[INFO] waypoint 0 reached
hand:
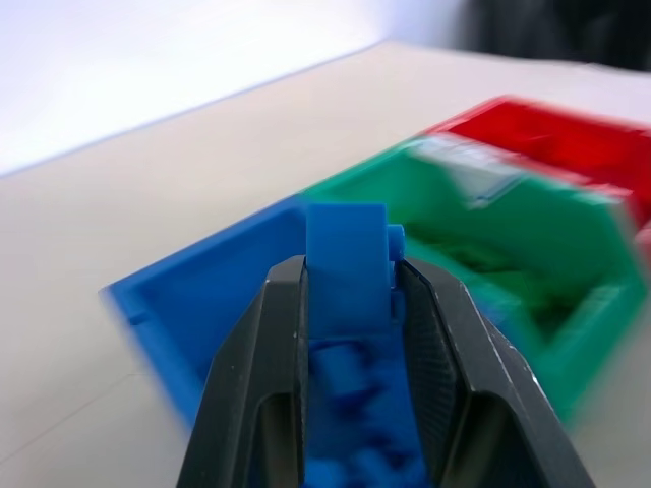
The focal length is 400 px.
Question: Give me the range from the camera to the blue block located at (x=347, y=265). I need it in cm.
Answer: Looks like 9.2 centimetres.

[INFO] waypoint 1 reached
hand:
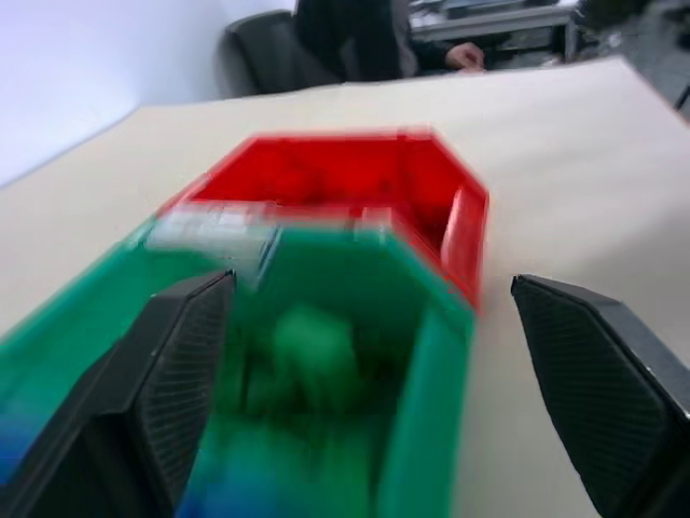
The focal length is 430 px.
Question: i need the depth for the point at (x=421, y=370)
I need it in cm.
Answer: Close to 15.6 centimetres.

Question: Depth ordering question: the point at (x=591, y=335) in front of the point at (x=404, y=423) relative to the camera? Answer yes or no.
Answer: yes

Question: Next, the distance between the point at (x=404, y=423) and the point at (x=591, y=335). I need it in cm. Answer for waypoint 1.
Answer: Roughly 7.6 centimetres in a straight line.

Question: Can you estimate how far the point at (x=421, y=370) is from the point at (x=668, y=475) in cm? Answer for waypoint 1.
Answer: ~10.0 centimetres

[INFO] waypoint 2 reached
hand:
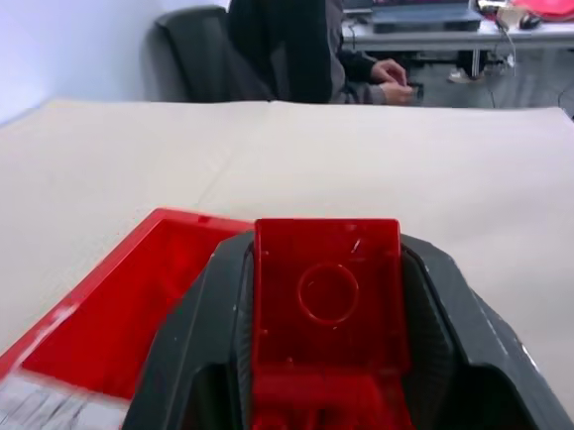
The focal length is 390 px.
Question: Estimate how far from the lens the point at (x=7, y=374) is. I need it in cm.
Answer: It's about 14.7 centimetres away.

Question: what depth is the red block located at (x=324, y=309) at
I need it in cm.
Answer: The red block located at (x=324, y=309) sits about 8.3 centimetres away.

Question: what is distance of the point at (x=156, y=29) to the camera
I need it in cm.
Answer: 81.7 centimetres from the camera.

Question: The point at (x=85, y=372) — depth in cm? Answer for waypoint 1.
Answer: Its depth is about 6.1 centimetres.

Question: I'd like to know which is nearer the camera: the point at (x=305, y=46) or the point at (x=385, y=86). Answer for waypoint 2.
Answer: Closer: the point at (x=305, y=46)

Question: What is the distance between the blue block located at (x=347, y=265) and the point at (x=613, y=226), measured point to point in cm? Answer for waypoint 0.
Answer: roughly 20.1 centimetres

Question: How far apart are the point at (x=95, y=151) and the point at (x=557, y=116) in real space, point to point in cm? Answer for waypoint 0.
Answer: Estimated: 54.0 centimetres.

